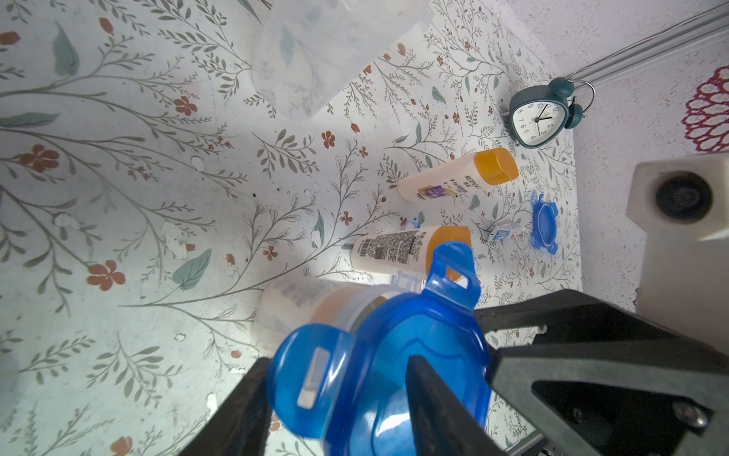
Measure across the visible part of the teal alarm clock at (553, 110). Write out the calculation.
True size ≈ 8.0 cm
Edge pixels: (539, 85), (563, 127)
Apparent size = √((563 - 539)² + (127 - 85)²) = 48 px
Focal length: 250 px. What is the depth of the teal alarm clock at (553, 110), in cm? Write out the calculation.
Depth = focal length · true size / apparent size = 250 · 8.0 / 48 = 41.7 cm
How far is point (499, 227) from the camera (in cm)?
40.1
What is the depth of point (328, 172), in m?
0.256
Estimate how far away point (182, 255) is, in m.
0.188
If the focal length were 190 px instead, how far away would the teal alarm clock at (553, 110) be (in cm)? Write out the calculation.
Depth = focal length · true size / apparent size = 190 · 8.0 / 48 = 31.7 cm
